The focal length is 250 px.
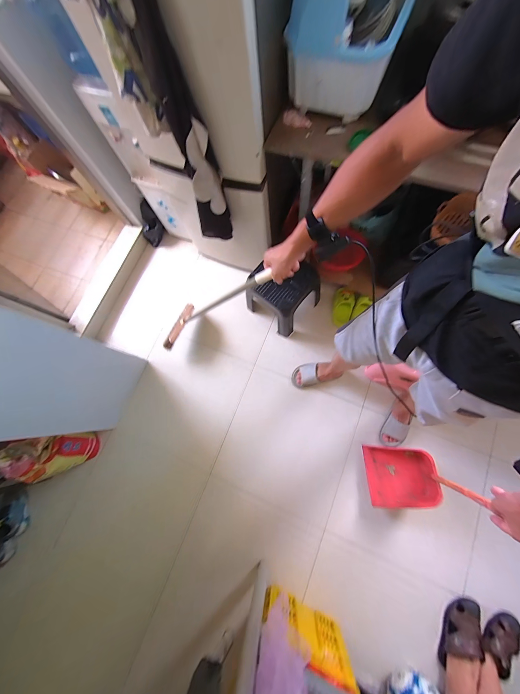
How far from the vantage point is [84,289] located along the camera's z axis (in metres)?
1.49

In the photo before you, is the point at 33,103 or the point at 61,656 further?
the point at 61,656

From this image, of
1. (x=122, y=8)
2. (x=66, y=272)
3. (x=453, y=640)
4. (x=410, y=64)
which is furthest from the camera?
(x=66, y=272)

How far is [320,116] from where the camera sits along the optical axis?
749 millimetres

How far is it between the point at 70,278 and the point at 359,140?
5.601 feet

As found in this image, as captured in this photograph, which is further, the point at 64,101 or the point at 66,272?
the point at 66,272

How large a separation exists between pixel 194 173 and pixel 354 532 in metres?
1.65

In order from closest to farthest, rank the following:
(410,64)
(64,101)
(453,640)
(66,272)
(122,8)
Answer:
(122,8)
(410,64)
(64,101)
(453,640)
(66,272)

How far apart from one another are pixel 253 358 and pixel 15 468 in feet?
3.79

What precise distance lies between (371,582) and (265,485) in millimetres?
637

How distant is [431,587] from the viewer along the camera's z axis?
1102mm

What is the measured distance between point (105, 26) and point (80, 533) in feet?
6.15

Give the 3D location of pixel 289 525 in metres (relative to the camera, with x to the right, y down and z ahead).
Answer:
(0.147, 0.889, 1.222)

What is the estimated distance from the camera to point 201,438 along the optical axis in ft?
4.53

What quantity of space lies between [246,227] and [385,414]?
120.7 centimetres

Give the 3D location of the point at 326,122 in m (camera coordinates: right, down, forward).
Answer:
(0.202, -0.677, 0.741)

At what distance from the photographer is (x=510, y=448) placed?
1.12 m

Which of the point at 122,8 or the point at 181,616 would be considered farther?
the point at 181,616

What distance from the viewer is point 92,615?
3.708 ft

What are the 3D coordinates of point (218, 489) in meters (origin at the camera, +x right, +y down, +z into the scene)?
(-0.214, 0.735, 1.270)

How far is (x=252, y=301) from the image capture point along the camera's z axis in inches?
55.09

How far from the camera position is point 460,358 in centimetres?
39.6

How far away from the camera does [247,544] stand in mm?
1183
